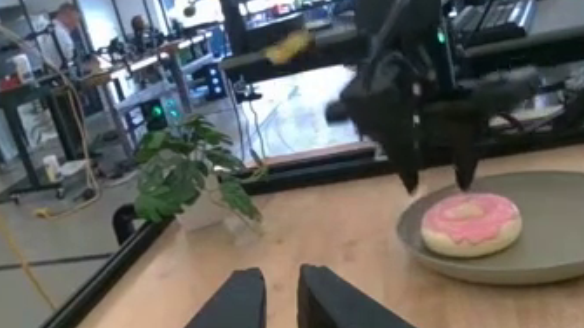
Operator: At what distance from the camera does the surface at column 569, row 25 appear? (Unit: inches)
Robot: 45.0 inches
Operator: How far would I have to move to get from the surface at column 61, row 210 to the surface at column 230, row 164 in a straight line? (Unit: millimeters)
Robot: 3319 millimeters
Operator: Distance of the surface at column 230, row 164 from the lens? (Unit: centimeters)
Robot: 71.1 centimeters
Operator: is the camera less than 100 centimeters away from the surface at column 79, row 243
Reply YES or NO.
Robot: NO
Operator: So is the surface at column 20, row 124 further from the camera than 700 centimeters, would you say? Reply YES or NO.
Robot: NO
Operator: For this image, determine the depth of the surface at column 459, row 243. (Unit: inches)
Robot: 18.7 inches
